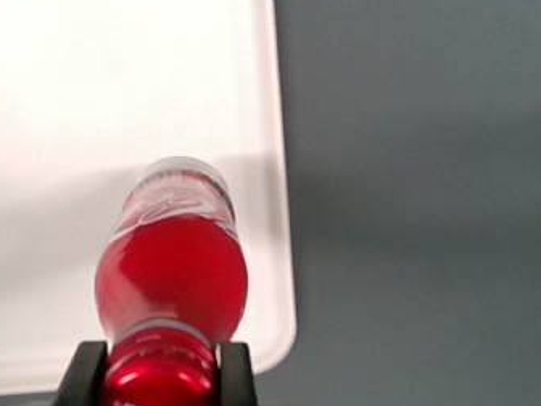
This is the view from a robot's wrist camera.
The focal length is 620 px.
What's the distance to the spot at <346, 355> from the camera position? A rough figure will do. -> 435 millimeters.
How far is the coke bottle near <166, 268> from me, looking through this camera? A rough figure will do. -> 194 millimeters.
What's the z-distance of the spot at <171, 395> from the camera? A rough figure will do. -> 145 millimeters.
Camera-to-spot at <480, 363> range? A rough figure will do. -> 448 millimeters.
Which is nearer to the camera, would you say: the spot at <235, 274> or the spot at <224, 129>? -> The spot at <235, 274>.
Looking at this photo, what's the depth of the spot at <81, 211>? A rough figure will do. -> 379 millimeters.
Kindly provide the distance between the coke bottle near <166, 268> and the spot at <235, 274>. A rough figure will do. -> 28 millimeters.
